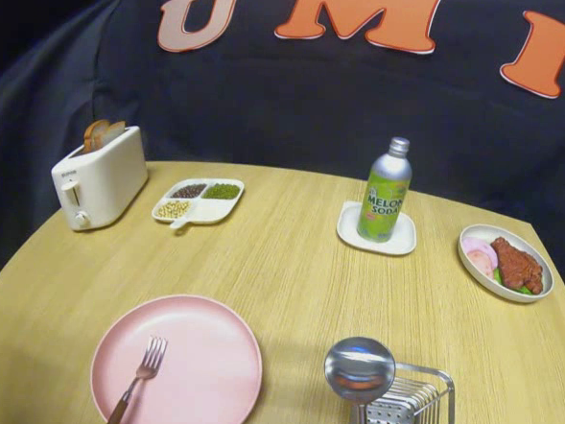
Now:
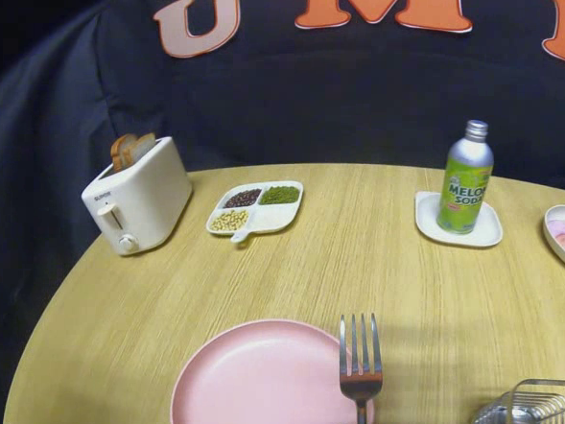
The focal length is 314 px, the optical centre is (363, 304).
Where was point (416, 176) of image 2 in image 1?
[350, 187]
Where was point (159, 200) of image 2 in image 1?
[116, 183]
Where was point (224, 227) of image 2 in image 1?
[167, 215]
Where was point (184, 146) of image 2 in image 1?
[149, 136]
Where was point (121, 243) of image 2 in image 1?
[75, 218]
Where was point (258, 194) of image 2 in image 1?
[203, 188]
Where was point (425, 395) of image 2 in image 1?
[316, 378]
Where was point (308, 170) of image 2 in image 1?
[254, 171]
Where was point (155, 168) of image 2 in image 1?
[118, 154]
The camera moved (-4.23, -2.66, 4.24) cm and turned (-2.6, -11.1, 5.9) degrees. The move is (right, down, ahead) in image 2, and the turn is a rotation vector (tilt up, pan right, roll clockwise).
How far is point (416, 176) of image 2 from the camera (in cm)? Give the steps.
Match in image 1: (350, 187)
Lens distortion: too large to triangulate
Depth by eye ≈ 57.7 cm
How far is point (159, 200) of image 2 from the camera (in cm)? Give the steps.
Match in image 1: (116, 183)
Lens distortion: too large to triangulate
Depth by eye ≈ 41.1 cm
